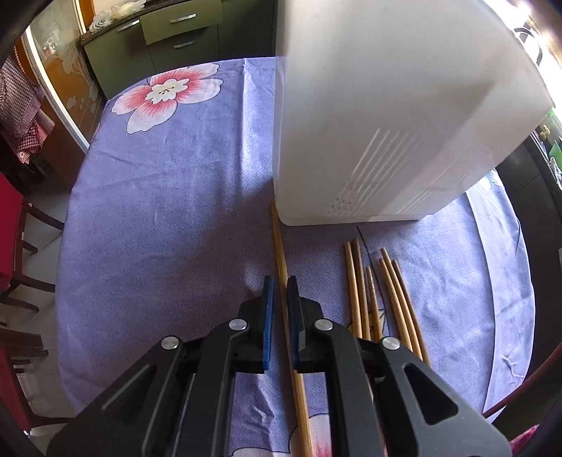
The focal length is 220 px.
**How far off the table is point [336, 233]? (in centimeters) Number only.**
0.0

